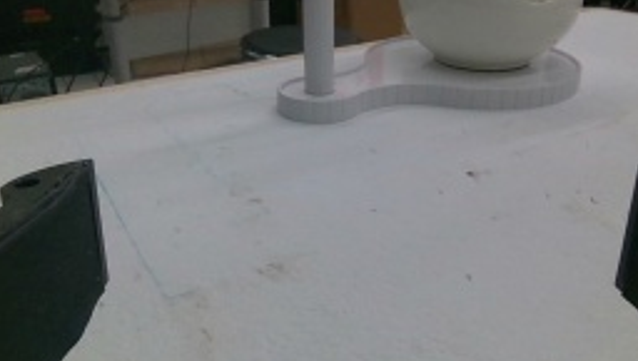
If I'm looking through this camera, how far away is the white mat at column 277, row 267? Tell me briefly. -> Maybe 221 mm.
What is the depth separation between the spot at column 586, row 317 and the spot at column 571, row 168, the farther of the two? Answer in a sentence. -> The spot at column 571, row 168 is farther by 101 mm.
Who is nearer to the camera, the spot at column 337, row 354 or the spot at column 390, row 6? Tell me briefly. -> Should be the spot at column 337, row 354.
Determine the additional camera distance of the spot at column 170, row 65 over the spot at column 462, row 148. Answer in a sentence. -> My estimate is 1583 mm.
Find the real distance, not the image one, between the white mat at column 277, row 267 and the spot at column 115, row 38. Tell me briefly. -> About 1694 mm apart.
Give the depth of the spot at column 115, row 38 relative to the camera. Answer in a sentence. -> That's 1709 mm.
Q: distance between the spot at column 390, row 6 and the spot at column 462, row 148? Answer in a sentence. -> The distance is about 1972 mm.
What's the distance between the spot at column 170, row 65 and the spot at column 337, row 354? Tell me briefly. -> Approximately 1864 mm.
